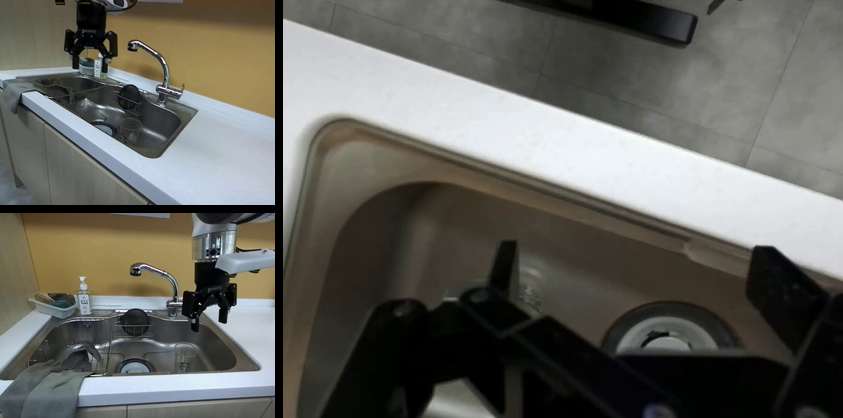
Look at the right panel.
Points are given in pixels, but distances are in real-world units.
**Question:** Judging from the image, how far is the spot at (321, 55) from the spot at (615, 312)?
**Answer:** 0.424 metres

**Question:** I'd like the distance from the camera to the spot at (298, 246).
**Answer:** 0.366 metres

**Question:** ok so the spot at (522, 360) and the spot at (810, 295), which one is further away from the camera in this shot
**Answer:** the spot at (810, 295)

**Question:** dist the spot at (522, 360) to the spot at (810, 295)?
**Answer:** 0.089 metres

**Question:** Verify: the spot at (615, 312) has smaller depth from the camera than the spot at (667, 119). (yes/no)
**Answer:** yes

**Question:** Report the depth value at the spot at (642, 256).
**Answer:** 0.532 metres

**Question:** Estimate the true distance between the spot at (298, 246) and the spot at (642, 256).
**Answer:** 0.368 metres

